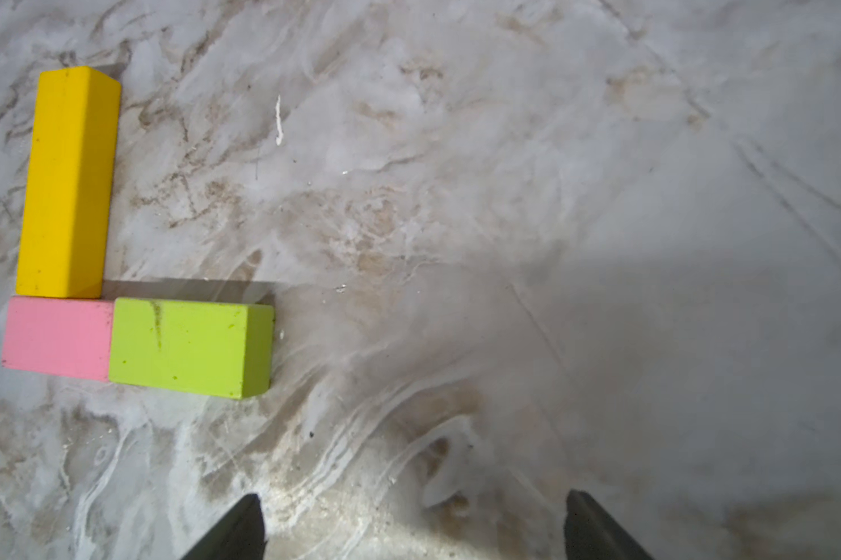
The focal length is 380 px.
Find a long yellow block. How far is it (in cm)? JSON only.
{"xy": [74, 134], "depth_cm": 15.6}
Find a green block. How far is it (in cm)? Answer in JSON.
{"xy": [192, 347], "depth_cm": 13.3}
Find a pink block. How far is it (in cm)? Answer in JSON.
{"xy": [55, 330], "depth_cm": 15.1}
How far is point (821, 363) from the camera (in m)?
0.099
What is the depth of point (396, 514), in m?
0.126
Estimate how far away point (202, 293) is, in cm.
15.2
